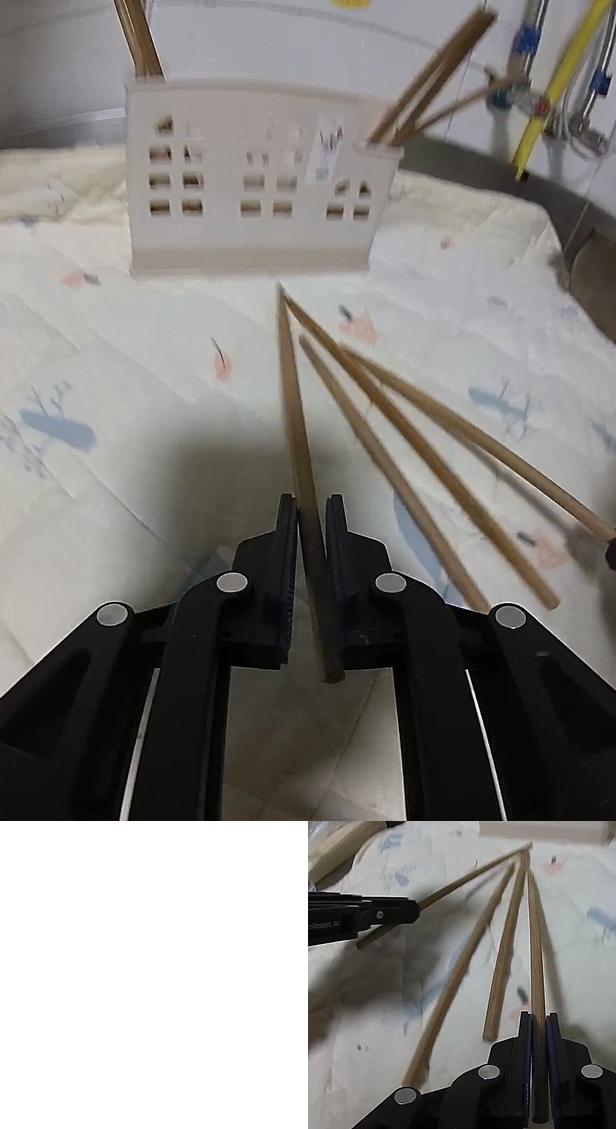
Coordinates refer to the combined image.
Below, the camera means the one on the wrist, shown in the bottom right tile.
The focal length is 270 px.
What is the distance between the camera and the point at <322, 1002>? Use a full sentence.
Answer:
The estimated depth of the point at <322, 1002> from the camera is 21.8 centimetres.
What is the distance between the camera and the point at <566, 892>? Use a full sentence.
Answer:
The estimated depth of the point at <566, 892> from the camera is 22.2 centimetres.
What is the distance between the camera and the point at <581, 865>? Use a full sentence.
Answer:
The estimated depth of the point at <581, 865> from the camera is 24.7 centimetres.
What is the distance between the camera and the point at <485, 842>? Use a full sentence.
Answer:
The estimated depth of the point at <485, 842> from the camera is 34.1 centimetres.
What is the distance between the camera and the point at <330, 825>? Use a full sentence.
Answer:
The estimated depth of the point at <330, 825> from the camera is 46.7 centimetres.
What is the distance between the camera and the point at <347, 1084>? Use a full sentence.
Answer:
The estimated depth of the point at <347, 1084> from the camera is 15.9 centimetres.
